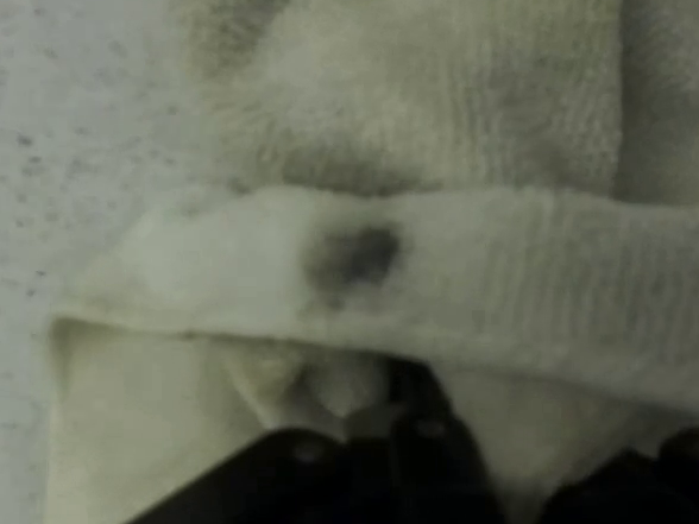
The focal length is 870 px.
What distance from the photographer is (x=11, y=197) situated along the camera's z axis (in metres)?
0.17

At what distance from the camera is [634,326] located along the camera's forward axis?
131 millimetres

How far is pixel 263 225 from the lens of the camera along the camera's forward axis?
148 millimetres

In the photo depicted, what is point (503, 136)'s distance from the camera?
144mm

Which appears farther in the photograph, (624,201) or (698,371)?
(624,201)

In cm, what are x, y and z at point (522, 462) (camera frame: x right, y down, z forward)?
(2.4, 2.9, 12.5)

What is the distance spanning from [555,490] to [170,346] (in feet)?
0.26

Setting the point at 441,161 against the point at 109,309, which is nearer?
the point at 441,161

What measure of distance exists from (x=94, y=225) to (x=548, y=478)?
3.89 inches

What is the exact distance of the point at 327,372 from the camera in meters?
0.15

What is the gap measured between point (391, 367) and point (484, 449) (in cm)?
2.7

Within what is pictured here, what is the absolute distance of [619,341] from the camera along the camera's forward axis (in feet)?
0.43

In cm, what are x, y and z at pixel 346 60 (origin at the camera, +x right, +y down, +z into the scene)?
(-0.1, -3.3, 14.4)

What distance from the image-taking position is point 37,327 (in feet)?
0.60

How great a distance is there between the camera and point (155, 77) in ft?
0.51

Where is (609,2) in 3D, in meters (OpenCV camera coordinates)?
(0.040, -0.040, 0.140)

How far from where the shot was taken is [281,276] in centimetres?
14.2

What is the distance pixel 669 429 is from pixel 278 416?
0.06 metres

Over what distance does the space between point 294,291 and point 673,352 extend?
58mm

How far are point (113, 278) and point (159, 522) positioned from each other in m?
0.07

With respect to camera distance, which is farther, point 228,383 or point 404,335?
point 228,383
